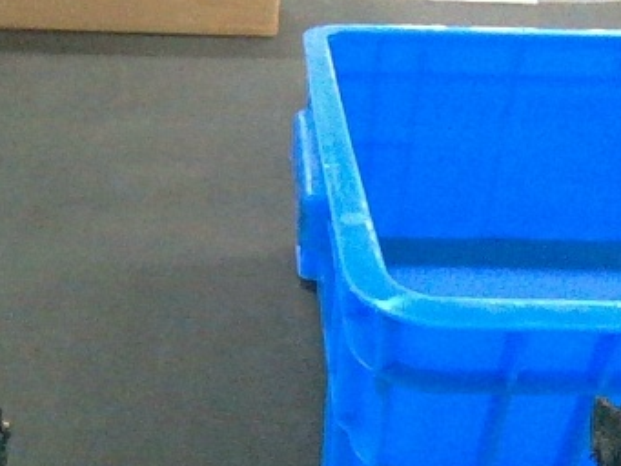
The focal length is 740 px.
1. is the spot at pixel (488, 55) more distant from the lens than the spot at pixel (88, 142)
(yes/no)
No
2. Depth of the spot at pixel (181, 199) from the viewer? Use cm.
65.7 centimetres
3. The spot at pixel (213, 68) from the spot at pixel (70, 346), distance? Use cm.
63.1 centimetres
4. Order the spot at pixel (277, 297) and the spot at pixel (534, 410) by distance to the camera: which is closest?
The spot at pixel (534, 410)
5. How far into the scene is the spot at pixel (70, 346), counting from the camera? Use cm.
45.8 centimetres
